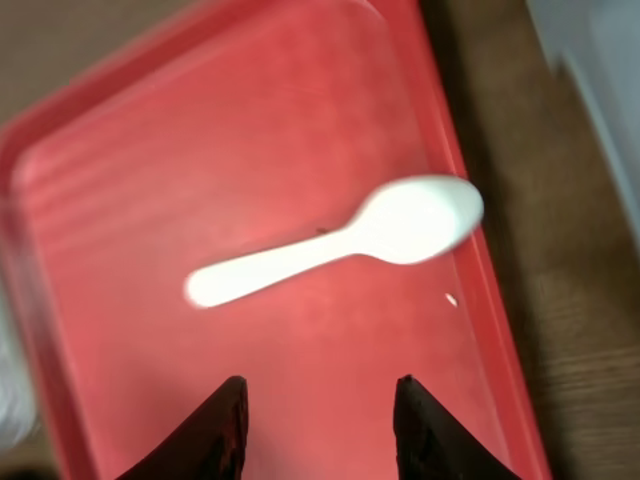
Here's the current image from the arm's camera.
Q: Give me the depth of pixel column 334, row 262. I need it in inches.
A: roughly 8.3 in
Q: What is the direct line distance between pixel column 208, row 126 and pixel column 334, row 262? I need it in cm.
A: roughly 10.0 cm
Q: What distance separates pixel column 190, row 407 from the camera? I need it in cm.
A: roughly 26.0 cm
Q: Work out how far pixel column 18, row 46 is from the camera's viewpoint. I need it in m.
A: roughly 0.289 m
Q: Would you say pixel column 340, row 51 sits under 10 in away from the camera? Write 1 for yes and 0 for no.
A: 1
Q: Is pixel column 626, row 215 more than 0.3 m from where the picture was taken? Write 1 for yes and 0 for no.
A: 0
